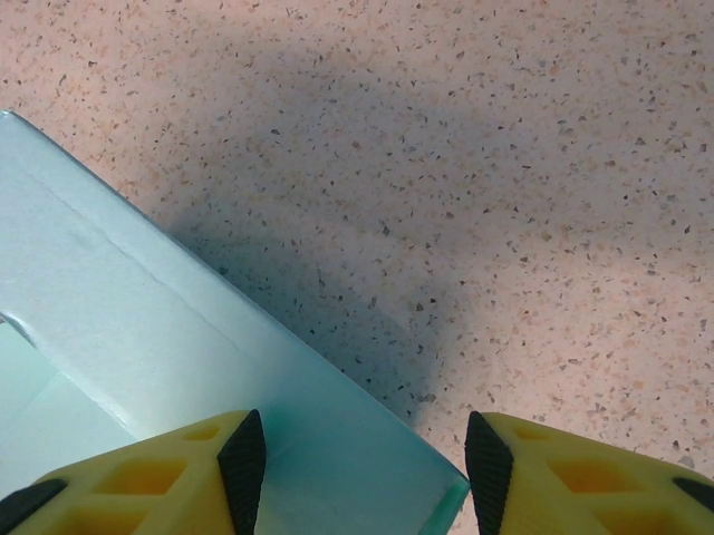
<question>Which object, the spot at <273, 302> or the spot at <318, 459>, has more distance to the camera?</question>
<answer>spot at <273, 302></answer>
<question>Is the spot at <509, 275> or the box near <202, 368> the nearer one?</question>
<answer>box near <202, 368></answer>
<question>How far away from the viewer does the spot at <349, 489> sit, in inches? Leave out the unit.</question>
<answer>3.6</answer>
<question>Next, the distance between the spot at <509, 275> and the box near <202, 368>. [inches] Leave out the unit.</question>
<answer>5.2</answer>
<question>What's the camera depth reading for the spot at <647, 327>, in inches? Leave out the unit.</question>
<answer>6.8</answer>
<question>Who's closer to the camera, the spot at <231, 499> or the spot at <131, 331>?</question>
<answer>spot at <231, 499></answer>
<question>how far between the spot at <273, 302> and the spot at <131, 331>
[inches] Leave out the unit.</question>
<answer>3.9</answer>
